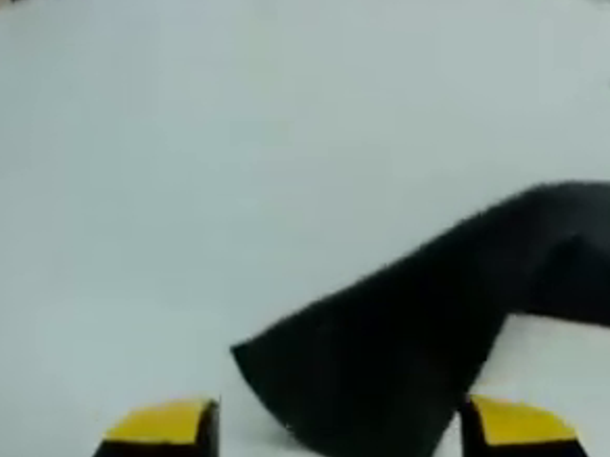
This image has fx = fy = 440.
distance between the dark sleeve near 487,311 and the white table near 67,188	24.4 cm
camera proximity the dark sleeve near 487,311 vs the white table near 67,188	The dark sleeve
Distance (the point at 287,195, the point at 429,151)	9.4 cm
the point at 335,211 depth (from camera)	22.1 cm
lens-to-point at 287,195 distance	23.3 cm
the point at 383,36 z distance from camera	43.5 cm
